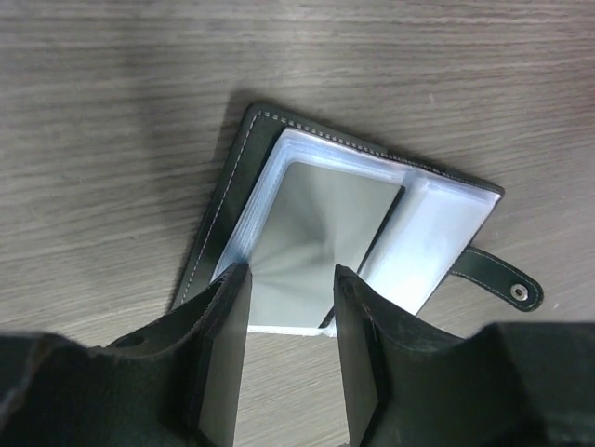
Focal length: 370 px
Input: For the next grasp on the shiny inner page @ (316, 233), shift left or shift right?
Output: Right.
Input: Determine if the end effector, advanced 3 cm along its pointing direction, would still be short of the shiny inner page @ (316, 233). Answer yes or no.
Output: No.
